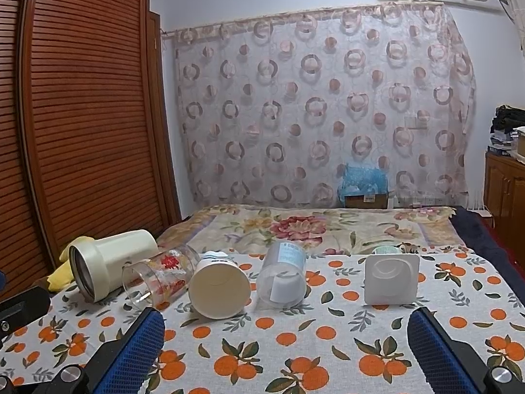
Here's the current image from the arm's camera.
Would the yellow plush toy sit on the left once the photo is rotated through 180 degrees? Answer: no
If a laser pointer's dot moved from the white paper cup to the yellow plush toy on a screen displaying this picture, would it travel left or right? Answer: left
If the yellow plush toy is ranked as more distant from the camera than the white paper cup, is that ranking correct or wrong? Answer: correct
If a grayscale depth render shows close things white and distant things black, which would be whiter, the white paper cup or the yellow plush toy? Answer: the white paper cup
